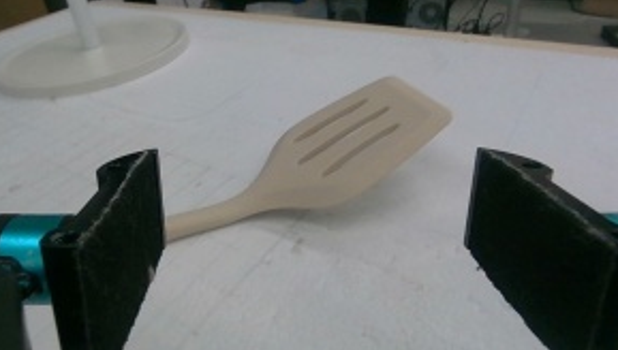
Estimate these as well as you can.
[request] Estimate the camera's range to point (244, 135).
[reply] approximately 32.0 centimeters
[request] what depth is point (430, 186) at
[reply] approximately 25.8 centimeters
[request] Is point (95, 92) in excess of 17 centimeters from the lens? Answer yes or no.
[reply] yes
